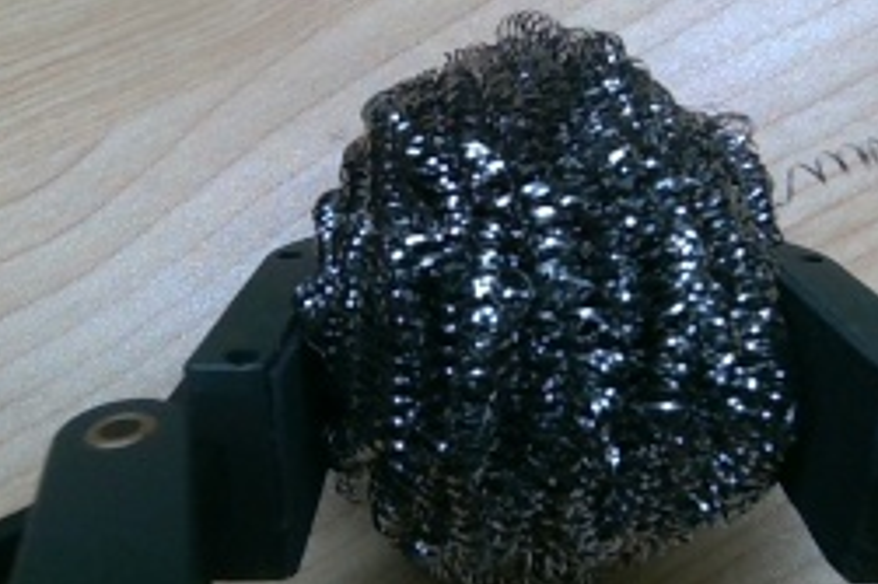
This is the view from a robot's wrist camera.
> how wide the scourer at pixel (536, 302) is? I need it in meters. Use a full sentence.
To grasp the scourer at pixel (536, 302), the gripper must open about 0.048 meters.
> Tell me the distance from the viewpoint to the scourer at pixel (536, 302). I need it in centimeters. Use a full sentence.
In this image, the depth of the scourer at pixel (536, 302) is roughly 6.9 centimeters.
